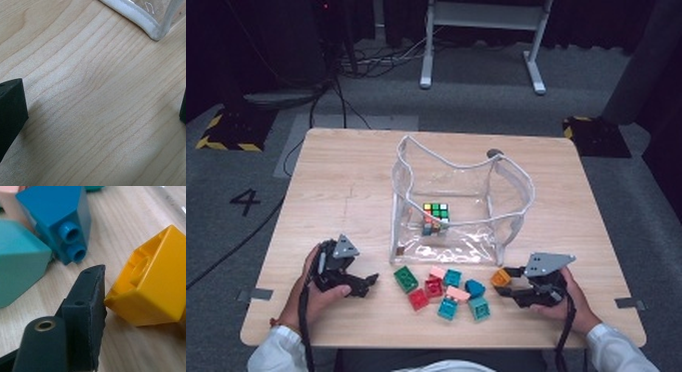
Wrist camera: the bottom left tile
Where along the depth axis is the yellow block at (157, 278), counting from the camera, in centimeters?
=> approximately 7.2 centimeters
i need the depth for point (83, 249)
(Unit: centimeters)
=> approximately 12.2 centimeters
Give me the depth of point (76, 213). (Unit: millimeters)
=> approximately 109 millimeters
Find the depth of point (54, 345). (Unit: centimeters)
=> approximately 6.1 centimeters
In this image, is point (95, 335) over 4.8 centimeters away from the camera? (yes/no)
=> yes
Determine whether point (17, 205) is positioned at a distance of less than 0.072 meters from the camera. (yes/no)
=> no
